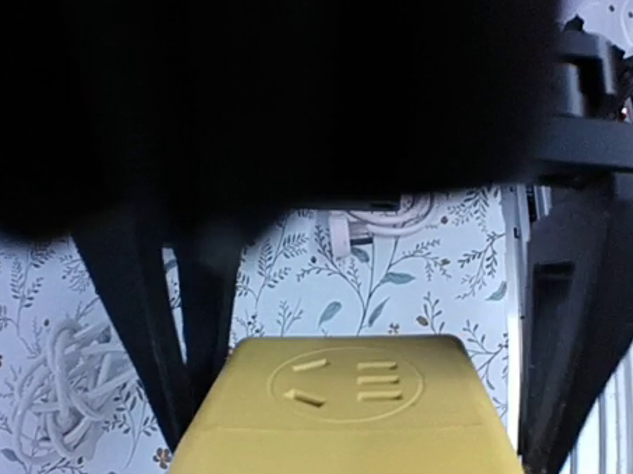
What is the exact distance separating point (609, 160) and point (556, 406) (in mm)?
51

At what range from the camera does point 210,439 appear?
0.074 m

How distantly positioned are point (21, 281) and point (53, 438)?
0.164 meters

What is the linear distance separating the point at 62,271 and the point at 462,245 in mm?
387

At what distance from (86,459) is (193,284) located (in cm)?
30.8

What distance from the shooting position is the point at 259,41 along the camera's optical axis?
1.75 inches

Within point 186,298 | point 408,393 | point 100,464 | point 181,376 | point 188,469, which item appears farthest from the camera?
point 100,464

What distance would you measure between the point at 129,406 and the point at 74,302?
0.382 ft

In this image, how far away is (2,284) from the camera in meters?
0.422

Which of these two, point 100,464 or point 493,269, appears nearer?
point 100,464

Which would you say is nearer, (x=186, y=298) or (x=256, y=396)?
(x=256, y=396)

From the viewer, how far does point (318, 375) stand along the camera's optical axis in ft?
0.315

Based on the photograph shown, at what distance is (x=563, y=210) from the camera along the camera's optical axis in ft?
0.327

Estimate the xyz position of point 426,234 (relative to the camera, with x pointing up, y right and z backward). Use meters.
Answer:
(0.003, 0.102, -0.434)

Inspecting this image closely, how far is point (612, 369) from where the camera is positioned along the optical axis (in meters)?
0.079

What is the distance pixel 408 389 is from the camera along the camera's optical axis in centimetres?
8.8

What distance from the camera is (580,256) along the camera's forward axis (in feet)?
0.278

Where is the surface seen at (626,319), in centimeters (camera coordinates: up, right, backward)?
(-1.5, 5.8, -7.6)

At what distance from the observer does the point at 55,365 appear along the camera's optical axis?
37.9 cm

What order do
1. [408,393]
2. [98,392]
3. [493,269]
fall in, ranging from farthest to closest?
[493,269] → [98,392] → [408,393]

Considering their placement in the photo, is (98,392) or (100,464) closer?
(100,464)

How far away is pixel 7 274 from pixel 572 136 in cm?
51.3

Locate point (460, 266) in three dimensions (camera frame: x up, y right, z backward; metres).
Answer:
(-0.026, 0.129, -0.417)
